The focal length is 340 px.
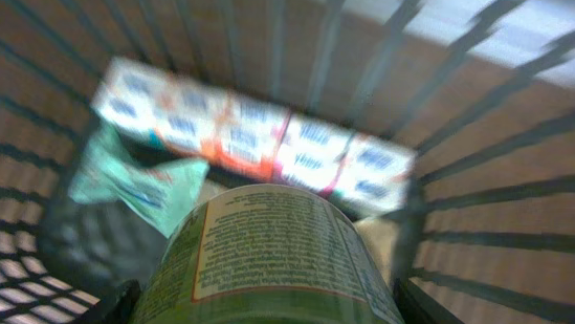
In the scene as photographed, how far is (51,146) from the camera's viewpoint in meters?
0.296

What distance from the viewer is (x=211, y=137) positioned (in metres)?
0.285

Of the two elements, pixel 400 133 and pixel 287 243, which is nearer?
pixel 287 243

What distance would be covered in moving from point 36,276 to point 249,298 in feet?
1.061

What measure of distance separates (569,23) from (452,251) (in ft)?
0.575

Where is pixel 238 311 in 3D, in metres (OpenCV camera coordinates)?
(-0.009, 0.027, 0.059)

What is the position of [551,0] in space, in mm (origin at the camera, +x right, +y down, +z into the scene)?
(116, -71, 157)

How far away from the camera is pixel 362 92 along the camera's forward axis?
27.1cm

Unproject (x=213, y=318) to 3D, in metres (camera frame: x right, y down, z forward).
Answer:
(-0.013, 0.028, 0.059)

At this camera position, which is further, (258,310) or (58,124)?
(58,124)

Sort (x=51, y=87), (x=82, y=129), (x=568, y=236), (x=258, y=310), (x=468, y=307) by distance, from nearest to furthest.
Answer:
(x=258, y=310) → (x=568, y=236) → (x=468, y=307) → (x=51, y=87) → (x=82, y=129)

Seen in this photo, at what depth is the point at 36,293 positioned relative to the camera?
266mm

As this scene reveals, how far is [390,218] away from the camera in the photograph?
1.113ft

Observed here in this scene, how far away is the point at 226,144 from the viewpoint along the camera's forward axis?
284 mm

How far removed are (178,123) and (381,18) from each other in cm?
17.9

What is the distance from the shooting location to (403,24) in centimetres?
19.6

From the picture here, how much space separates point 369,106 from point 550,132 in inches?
4.74

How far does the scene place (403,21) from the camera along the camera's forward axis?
0.634ft

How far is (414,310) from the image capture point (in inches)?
2.88

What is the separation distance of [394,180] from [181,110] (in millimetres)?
187

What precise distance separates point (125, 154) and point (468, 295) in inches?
12.14

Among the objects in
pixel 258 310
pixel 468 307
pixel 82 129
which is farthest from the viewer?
pixel 82 129
